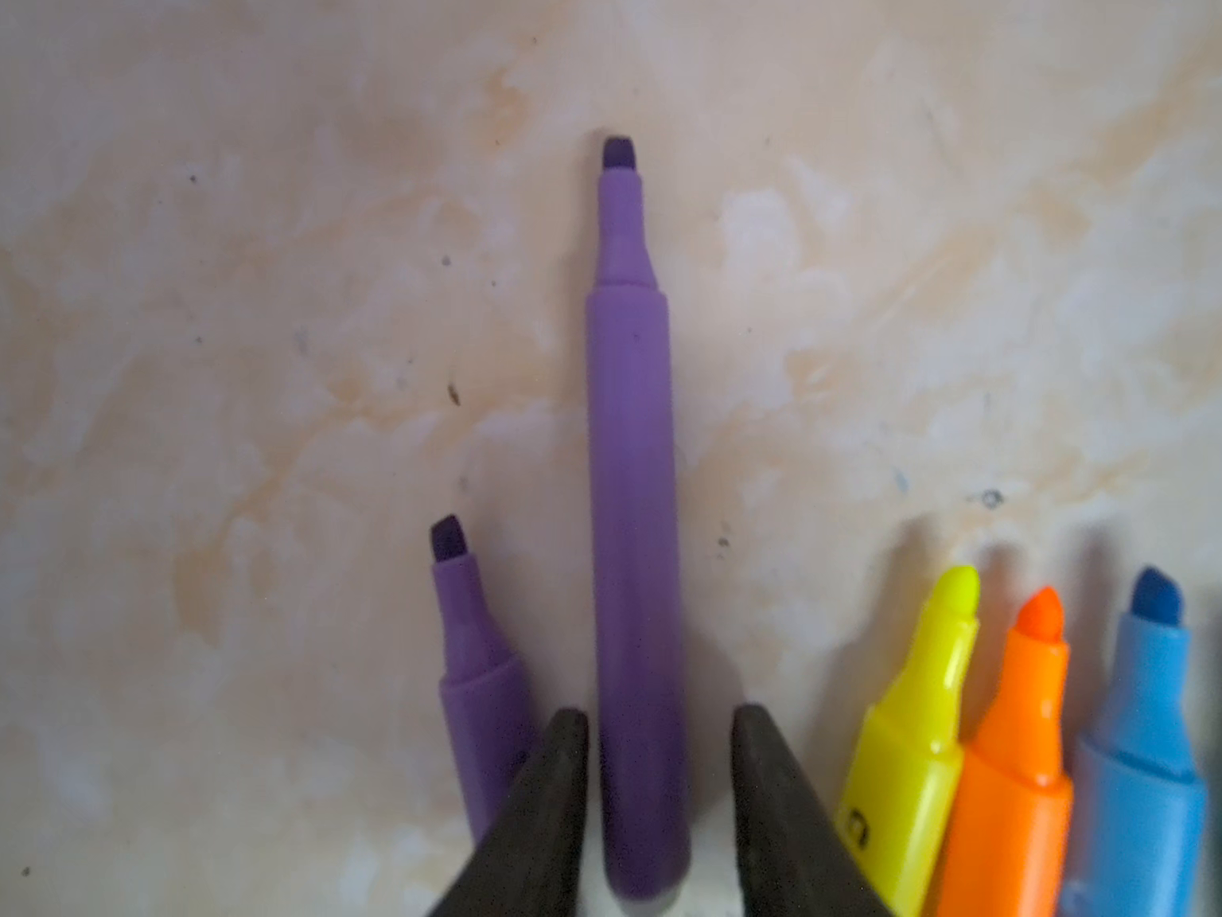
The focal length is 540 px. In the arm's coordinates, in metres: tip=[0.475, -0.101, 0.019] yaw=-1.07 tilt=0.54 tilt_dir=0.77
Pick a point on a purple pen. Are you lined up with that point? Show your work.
Purple pen: pixel (640, 643)
Where the gripper would land: (656, 737)
Error right in the image ≈ -0.002 m
Error up in the image ≈ 0.017 m
Image right, in the arm's axes = (cos(yaw), sin(yaw)) = (cos(-1.07), sin(-1.07)) = (0.480, -0.877)
Image up, in the arm's axes = (-sin(yaw), cos(yaw)) = (0.877, 0.480)
Move = error right × image right + error up × image up = -0.002 × (0.480, -0.877) + 0.017 × (0.877, 0.480) = (0.014, 0.010) m
Goal = tip + move = (0.475, -0.101) + (0.014, 0.010) = (0.489, -0.091) m
Length of the move = √(0.014² + 0.010²) = 0.017 m
Lined up (within 0.02 m)? 0.017 < 0.02, so yes
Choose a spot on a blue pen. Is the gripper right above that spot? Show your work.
Blue pen: pixel (1138, 809)
Where the gripper would land: (656, 737)
Error right in the image ≈ 0.071 m
Error up in the image ≈ -0.001 m
Image right, in the arm's axes = (cos(yaw), sin(yaw)) = (cos(-1.07), sin(-1.07)) = (0.480, -0.877)
Image up, in the arm's axes = (-sin(yaw), cos(yaw)) = (0.877, 0.480)
Move = error right × image right + error up × image up = 0.071 × (0.480, -0.877) + (-0.001) × (0.877, 0.480) = (0.033, -0.063) m
Goal = tip + move = (0.475, -0.101) + (0.033, -0.063) = (0.508, -0.164) m
Length of the move = √(0.033² + (-0.063)²) = 0.071 m
Lined up (within 0.02 m)? 0.071 ≥ 0.02, so no
